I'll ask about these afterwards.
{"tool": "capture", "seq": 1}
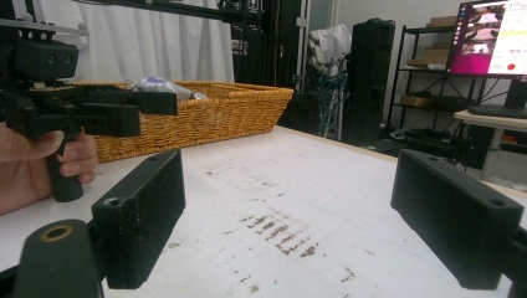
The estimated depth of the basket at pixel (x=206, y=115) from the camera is 1.4 feet.
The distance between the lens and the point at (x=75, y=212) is 0.8 feet.
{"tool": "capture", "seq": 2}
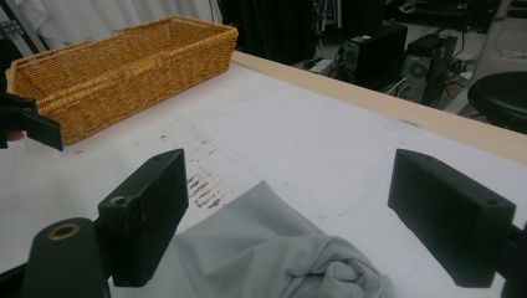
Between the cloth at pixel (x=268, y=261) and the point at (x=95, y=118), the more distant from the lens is the point at (x=95, y=118).
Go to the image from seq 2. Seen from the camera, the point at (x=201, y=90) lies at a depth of 1.8 feet.
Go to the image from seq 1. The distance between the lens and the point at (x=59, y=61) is 0.8 feet.
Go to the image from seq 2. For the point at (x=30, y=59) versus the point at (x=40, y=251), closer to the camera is the point at (x=40, y=251).
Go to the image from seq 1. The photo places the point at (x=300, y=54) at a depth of 8.3 feet.
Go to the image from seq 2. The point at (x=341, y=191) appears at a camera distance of 1.0 feet.
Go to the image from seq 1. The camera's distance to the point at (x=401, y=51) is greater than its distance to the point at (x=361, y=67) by 1.5 feet.
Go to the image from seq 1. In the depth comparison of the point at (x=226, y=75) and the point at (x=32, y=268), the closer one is the point at (x=32, y=268).
